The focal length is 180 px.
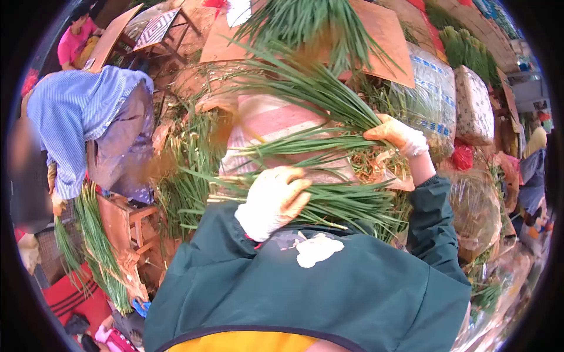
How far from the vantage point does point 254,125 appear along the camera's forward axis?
0.359 meters

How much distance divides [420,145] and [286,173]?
276mm

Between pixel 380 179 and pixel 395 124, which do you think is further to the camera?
pixel 380 179

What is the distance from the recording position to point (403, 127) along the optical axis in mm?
303

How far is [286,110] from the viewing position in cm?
35.2

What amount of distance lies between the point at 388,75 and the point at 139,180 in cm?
105.5

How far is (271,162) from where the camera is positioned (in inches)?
14.65

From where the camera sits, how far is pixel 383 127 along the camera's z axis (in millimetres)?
318

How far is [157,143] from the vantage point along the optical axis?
60.6 centimetres

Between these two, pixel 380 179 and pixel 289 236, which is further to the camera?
pixel 380 179

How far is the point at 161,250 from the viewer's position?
89.9cm

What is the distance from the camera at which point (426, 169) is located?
28.4 cm

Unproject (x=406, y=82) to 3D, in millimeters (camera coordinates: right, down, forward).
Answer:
(377, -287, 404)

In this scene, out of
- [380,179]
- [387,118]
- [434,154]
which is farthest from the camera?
[434,154]

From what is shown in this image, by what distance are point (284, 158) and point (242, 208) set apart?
138 millimetres

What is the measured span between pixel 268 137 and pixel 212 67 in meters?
0.792

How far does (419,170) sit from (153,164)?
37.87 inches

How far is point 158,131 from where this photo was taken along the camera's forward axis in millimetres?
619

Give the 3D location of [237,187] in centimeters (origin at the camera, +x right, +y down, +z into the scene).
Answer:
(-9.3, 2.5, 35.4)

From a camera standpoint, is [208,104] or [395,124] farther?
[208,104]

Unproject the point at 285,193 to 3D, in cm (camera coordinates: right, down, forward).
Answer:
(0.2, 2.8, 27.7)

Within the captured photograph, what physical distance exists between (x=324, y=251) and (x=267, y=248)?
0.083 m

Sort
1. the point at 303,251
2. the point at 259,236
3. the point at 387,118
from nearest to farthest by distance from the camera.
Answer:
the point at 303,251 < the point at 259,236 < the point at 387,118
